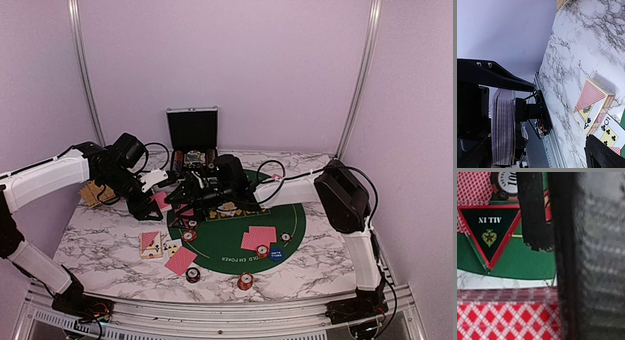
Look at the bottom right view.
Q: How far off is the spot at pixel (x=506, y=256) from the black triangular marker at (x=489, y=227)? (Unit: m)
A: 0.03
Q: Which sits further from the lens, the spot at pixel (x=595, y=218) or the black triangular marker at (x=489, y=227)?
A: black triangular marker at (x=489, y=227)
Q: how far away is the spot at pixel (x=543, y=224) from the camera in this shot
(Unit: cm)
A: 13
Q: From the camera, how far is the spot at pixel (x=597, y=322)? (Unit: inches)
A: 2
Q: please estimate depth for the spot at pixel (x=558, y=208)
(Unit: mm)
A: 40
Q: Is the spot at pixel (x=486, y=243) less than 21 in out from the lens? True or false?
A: true
